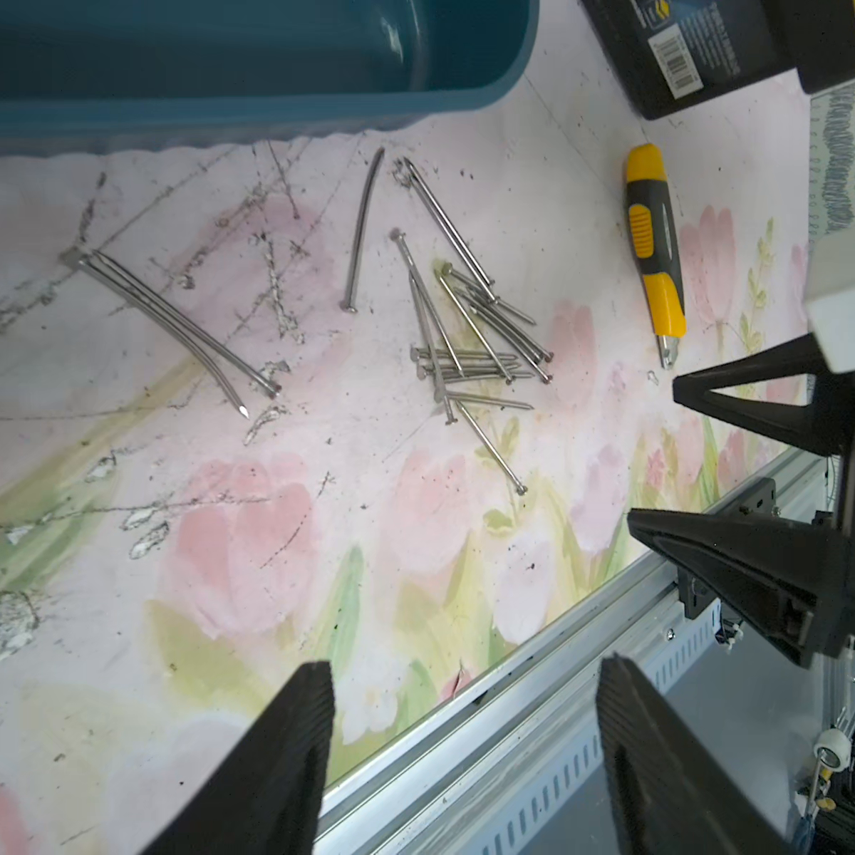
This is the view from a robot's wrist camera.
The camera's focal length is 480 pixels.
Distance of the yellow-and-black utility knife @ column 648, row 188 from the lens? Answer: It's about 13.0 inches away.
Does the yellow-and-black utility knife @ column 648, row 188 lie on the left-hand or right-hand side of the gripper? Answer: That's right.
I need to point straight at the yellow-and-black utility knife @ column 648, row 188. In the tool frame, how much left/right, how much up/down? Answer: Go 5.0 inches to the right and 2.8 inches up.
